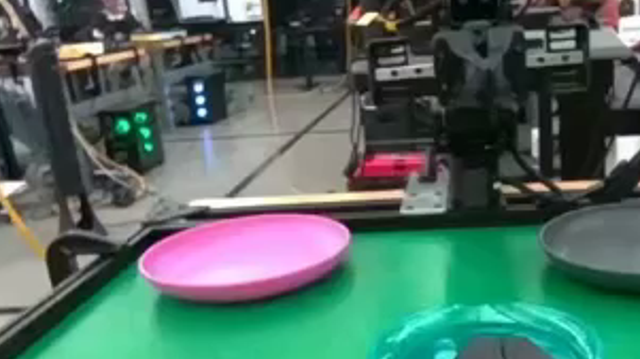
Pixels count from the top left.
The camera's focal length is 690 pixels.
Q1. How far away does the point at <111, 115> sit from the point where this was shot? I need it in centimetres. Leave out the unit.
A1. 461.1

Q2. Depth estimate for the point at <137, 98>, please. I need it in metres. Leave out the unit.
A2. 4.704

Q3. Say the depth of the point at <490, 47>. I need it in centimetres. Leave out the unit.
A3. 54.5

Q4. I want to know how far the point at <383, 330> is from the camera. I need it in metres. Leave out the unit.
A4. 0.522

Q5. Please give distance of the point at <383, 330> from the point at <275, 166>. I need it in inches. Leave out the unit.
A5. 133.2

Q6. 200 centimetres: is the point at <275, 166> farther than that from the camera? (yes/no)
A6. Yes

